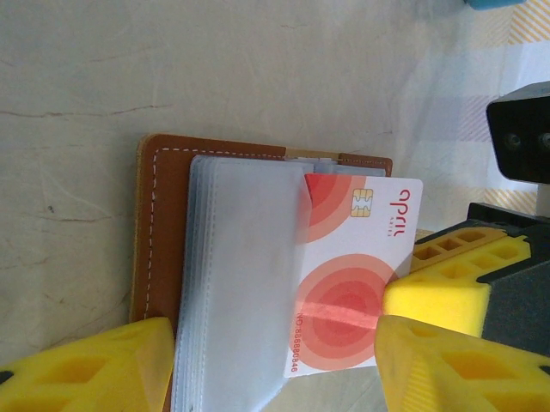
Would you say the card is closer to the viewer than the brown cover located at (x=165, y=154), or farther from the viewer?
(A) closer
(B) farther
(B) farther

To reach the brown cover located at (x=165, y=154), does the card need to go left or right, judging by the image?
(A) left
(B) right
(A) left

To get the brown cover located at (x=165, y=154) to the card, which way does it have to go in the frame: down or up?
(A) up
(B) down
(B) down

